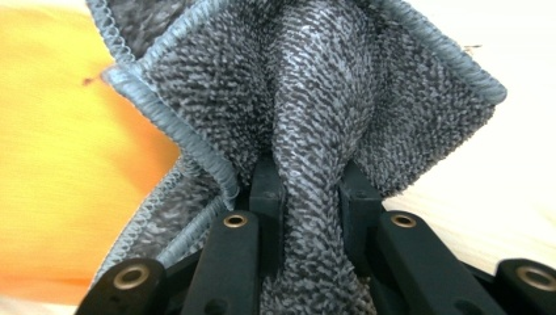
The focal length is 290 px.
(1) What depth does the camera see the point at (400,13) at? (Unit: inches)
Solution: 3.3
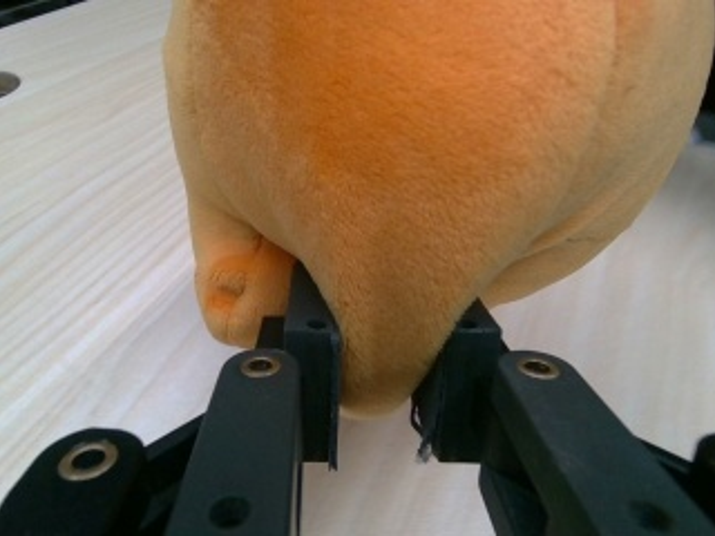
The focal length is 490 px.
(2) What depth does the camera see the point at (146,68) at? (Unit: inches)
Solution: 14.2
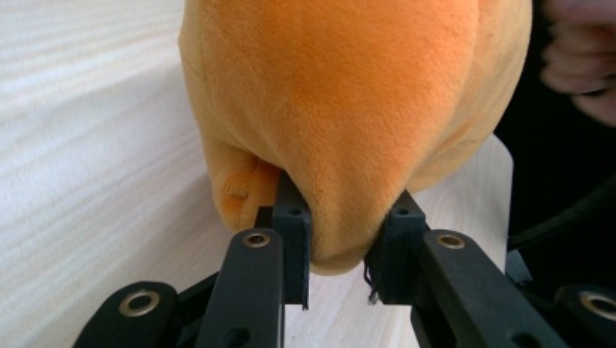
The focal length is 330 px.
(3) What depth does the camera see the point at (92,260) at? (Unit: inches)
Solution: 4.8
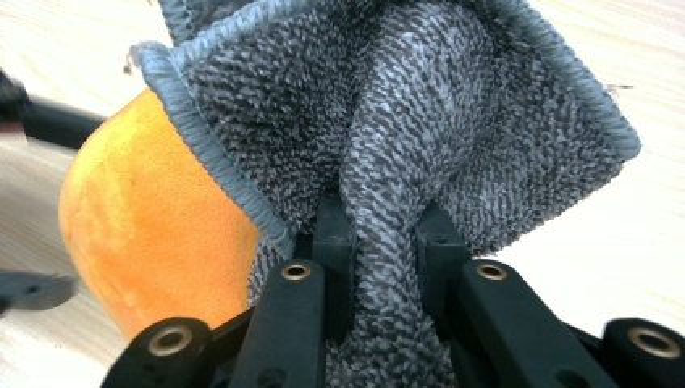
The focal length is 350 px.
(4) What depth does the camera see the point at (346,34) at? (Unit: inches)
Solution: 3.5
